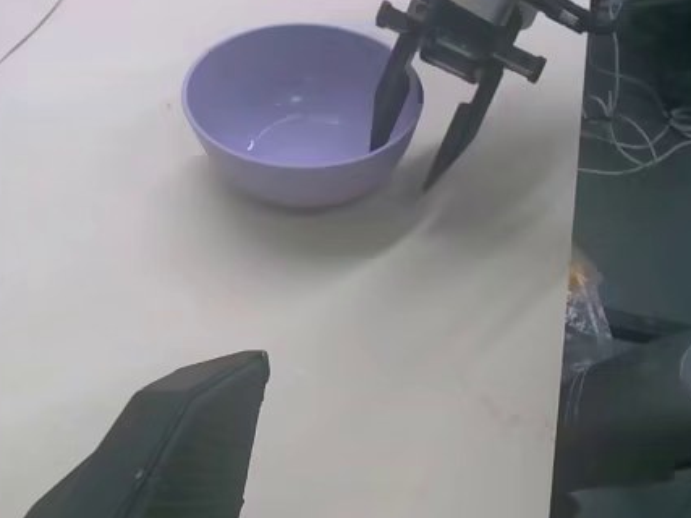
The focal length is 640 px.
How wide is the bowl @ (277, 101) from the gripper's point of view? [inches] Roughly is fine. 5
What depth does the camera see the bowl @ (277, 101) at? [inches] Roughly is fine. 15
